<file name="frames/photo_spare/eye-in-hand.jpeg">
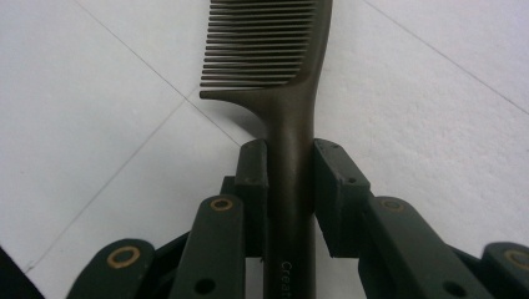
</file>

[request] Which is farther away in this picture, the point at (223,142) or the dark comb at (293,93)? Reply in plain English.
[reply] The more distant is the point at (223,142).
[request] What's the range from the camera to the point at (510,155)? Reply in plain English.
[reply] It's roughly 4.6 inches from the lens.
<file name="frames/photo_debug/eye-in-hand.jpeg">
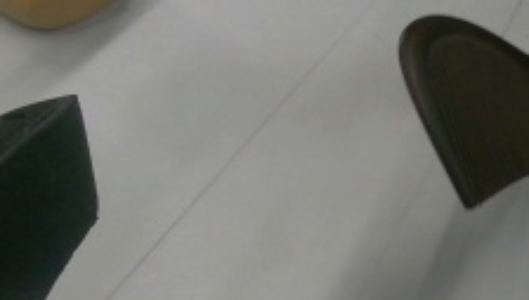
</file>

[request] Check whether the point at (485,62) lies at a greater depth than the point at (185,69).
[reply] No.
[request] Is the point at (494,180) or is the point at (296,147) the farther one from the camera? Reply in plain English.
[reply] The farther one is the point at (296,147).
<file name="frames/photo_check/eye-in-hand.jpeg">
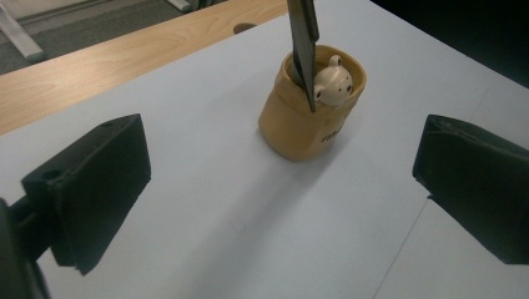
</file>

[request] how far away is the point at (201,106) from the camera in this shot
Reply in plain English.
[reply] I'd say 11.0 inches.
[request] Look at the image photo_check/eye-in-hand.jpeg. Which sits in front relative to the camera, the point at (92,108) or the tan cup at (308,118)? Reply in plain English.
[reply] Pretty sure it's the tan cup at (308,118).
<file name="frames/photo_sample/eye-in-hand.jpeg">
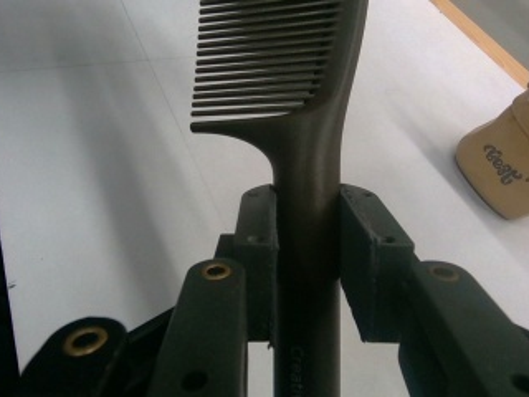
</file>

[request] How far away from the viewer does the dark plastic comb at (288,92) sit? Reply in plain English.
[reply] Roughly 3.6 inches.
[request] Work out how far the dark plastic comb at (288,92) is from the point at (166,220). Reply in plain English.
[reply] Roughly 5.4 inches in a straight line.
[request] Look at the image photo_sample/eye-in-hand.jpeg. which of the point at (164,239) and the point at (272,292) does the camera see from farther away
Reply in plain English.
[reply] The more distant is the point at (164,239).
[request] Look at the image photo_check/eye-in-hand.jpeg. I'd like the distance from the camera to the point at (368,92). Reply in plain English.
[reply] About 13.5 inches.
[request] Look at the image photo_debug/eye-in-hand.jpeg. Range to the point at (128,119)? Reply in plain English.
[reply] 10.4 inches, roughly.
